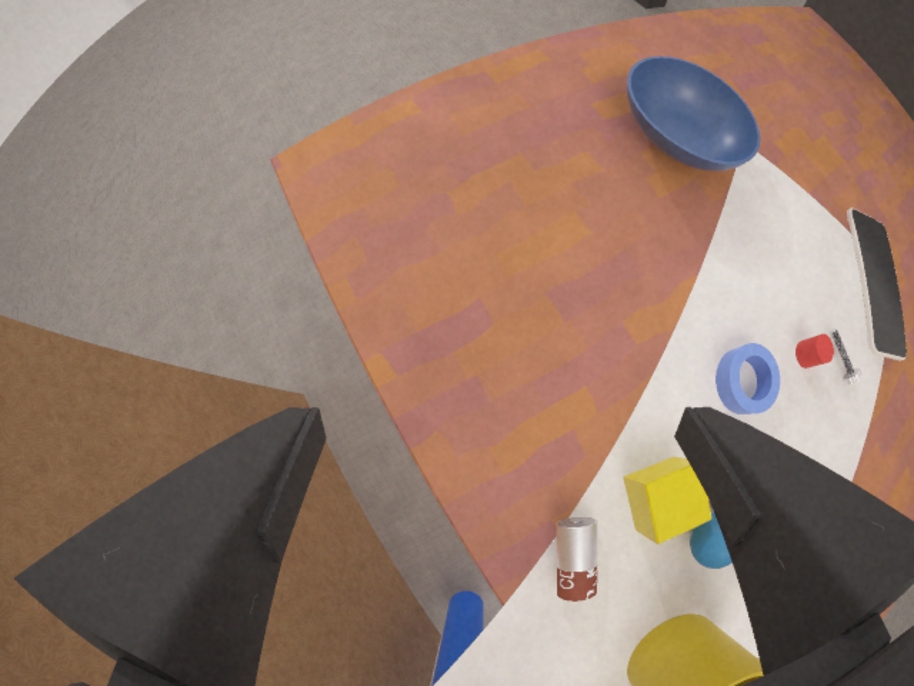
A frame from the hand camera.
Q1. Looking at this frame, how far are the fingertips from the roll of tape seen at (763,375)?
A1. ~10.5 in

Q2. How far forward along the gripper's pointing direction does the bowl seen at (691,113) sit relative to the gripper's fingertips?
A2. ~11.8 in

Q3. How far off are the gripper fingertips from the block?
A3. ~7.0 in

Q4. Point (54,526) or point (449,473): which one is nearer the fingertips?
A4. Point (449,473)

Q5. Compute the lateral displacement of the battery from the center of the fingertips.
A5. 2.4 in to the right

Q6. Distance of the bolt from the lens?
A6. ~8.8 in

